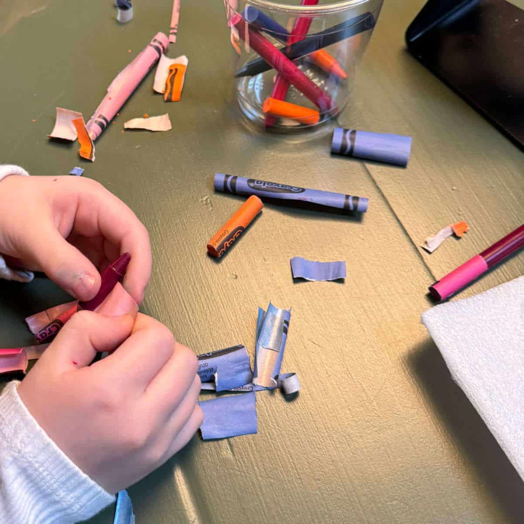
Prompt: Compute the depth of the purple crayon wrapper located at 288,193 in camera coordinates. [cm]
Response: 30.3 centimetres

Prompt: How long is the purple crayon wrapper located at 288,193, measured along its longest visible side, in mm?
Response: 70 millimetres

